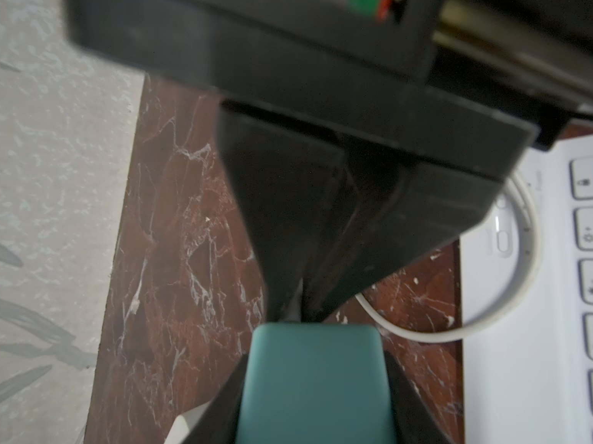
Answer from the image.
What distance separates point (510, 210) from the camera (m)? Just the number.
0.096
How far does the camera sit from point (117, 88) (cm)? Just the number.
45.3
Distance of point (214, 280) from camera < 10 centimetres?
No
